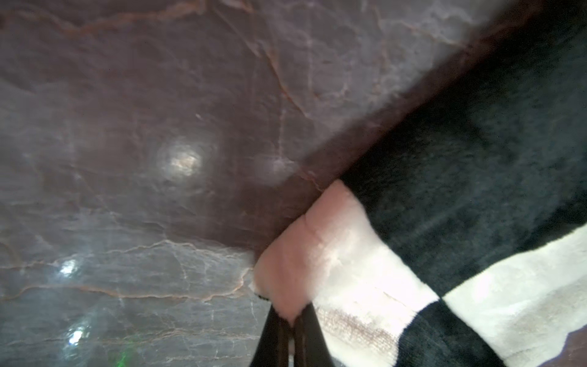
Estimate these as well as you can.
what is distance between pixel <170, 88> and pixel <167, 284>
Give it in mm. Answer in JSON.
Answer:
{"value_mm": 91}
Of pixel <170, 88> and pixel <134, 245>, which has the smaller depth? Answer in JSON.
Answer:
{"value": "pixel <170, 88>"}
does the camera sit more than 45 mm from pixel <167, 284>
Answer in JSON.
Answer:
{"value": true}
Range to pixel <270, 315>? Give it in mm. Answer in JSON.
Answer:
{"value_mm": 76}
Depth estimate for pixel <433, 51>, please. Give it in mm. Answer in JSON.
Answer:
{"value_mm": 70}
